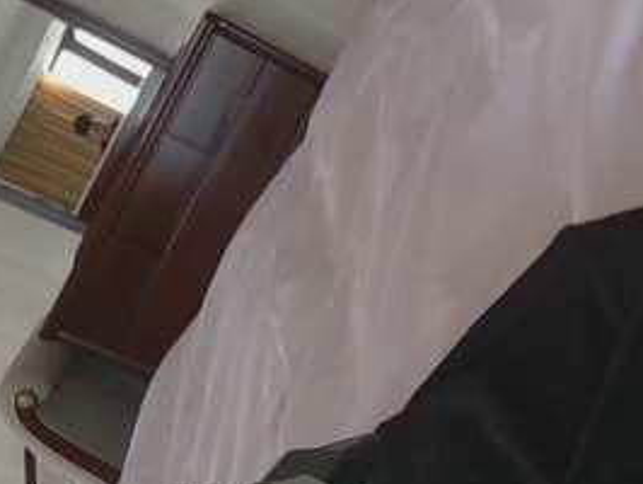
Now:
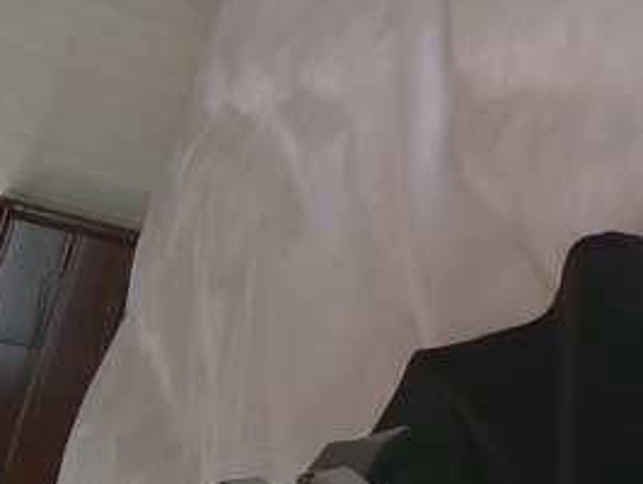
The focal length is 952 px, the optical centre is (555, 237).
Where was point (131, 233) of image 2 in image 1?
[316, 71]
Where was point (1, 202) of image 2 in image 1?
[209, 16]
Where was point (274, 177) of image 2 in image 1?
[470, 52]
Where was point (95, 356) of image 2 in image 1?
[260, 175]
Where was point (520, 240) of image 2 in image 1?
out of view
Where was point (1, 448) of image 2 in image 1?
[164, 236]
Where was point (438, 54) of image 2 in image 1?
out of view
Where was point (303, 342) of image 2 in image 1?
[467, 200]
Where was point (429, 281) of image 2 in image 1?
[590, 173]
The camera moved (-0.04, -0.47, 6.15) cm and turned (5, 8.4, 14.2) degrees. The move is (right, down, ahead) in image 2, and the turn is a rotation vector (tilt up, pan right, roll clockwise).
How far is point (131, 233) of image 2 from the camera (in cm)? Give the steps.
Match in image 1: (316, 71)
Lens distortion: small
With the camera's turn undone = (316, 71) rotated by (-5, -8.4, -14.2) degrees = (140, 232)
Disparity in x = 140 - 131 = 9 px, too small to triangulate
Depth by eye ≈ 280.0 cm
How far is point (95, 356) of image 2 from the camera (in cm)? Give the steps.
Match in image 1: (260, 175)
Lens distortion: small
With the camera's turn undone = (260, 175) rotated by (-5, -8.4, -14.2) degrees = (103, 353)
Disparity in x = 103 - 95 = 8 px, too small to triangulate
Depth by eye ≈ 275.9 cm
